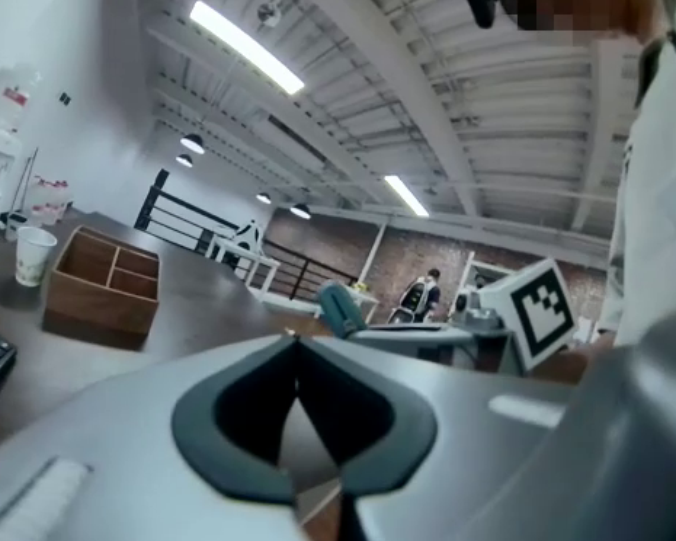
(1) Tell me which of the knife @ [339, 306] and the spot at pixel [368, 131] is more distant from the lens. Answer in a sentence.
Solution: Measured from the camera, the farther of the knife @ [339, 306] and the spot at pixel [368, 131] is the spot at pixel [368, 131].
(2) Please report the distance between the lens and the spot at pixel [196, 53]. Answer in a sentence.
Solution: The distance between the lens and the spot at pixel [196, 53] is 1.31 meters.
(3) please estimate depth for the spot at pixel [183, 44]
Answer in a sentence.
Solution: The image puts the spot at pixel [183, 44] at a depth of 1.18 meters.
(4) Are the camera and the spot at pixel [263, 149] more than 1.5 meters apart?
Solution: Yes
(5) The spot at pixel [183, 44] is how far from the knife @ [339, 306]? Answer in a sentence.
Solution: The knife @ [339, 306] and the spot at pixel [183, 44] are 2.98 meters apart.
